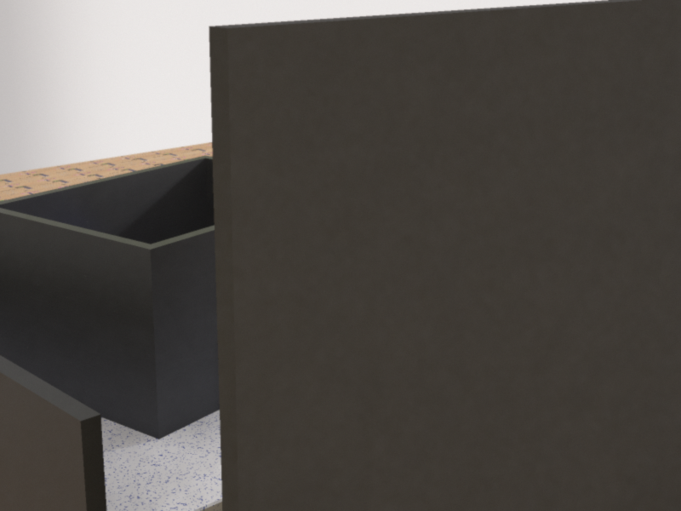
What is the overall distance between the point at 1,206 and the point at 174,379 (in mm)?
325

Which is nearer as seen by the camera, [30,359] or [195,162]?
[30,359]

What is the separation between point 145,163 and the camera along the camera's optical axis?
6338 mm

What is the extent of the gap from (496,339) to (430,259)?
0.134m

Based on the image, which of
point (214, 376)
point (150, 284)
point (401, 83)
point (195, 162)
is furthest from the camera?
point (195, 162)

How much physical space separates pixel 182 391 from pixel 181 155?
17.992 ft

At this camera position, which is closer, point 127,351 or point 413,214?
point 413,214

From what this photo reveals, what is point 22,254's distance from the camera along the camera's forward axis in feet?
4.169

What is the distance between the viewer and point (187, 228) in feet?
5.218

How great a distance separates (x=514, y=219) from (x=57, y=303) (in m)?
0.573

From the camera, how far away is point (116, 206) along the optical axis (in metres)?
1.469

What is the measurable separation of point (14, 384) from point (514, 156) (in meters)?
0.505

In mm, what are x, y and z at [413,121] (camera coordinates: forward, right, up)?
(837, 57, 104)

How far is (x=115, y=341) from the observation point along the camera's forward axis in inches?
47.40

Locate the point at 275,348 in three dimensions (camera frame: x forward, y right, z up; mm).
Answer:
(786, -48, -68)

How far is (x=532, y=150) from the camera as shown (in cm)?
95.3

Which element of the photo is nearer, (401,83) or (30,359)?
(401,83)

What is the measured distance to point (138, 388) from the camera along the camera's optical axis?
3.932ft

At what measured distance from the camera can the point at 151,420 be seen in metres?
1.198

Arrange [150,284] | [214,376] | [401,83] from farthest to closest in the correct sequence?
[214,376]
[150,284]
[401,83]

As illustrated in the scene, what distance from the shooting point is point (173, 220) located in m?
1.563

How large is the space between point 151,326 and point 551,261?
0.435m

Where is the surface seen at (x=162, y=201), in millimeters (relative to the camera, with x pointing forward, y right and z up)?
(1538, -255, 77)
